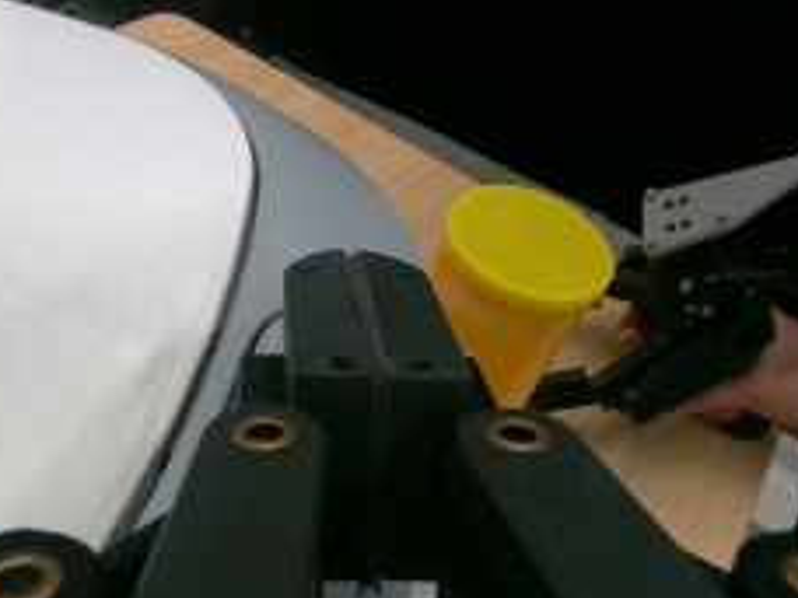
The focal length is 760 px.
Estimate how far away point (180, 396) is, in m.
0.100
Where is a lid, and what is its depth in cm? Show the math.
Location: (526, 250)
Edge pixels: (449, 209), (602, 286)
Size in the image = sqrt((602 - 449)^2 + (286 - 209)^2) = 171 px
True size: about 6.9 cm
Depth = focal length * true size / size in the image = 760 * 6.9 / 171 = 30.7 cm
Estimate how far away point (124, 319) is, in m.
0.113
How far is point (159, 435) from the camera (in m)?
0.100
